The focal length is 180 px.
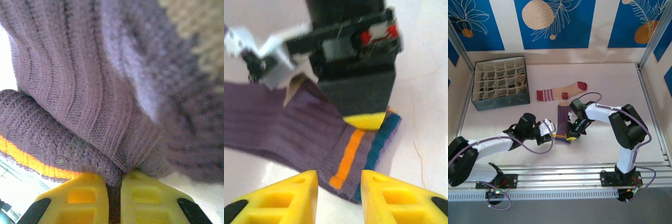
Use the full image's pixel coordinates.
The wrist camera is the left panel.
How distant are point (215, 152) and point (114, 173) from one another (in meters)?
0.04

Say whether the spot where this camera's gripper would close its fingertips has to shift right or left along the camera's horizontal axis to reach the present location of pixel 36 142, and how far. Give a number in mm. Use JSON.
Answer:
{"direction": "left", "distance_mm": 33}

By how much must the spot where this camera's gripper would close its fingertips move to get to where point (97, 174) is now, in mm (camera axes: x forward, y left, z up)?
(-14, 8, 7)

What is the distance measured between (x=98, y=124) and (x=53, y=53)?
0.095 ft

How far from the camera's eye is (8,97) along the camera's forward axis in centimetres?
8.1

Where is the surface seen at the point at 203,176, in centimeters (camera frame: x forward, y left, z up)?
(6.3, -3.2, -2.2)

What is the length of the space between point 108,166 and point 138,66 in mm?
43

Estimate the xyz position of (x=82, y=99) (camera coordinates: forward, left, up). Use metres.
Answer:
(0.066, 0.011, 0.005)

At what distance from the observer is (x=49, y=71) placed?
0.220 ft

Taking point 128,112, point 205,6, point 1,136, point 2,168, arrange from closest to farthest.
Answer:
point 205,6 → point 128,112 → point 1,136 → point 2,168

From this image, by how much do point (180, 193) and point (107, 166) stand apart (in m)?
0.03

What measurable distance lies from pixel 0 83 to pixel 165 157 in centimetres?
11.4

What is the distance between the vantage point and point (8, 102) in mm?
79

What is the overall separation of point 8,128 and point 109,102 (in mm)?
49

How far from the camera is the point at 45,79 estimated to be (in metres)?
0.07

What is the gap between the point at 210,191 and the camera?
0.245 ft

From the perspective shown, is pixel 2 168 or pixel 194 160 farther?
pixel 2 168

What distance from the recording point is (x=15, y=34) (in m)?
0.06

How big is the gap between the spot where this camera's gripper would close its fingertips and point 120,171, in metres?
0.02

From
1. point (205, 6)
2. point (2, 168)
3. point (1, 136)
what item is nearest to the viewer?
point (205, 6)

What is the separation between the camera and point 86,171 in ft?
0.26

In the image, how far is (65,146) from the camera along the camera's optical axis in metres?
0.08

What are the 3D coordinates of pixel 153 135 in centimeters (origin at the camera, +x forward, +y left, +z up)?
(6.4, -1.5, -0.8)

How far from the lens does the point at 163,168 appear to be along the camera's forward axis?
7.5 cm

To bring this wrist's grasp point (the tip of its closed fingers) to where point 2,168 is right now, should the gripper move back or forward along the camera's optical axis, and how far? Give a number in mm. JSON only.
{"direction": "forward", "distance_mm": 238}

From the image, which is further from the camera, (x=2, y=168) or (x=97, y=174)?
(x=2, y=168)

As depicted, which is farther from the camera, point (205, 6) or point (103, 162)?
point (103, 162)
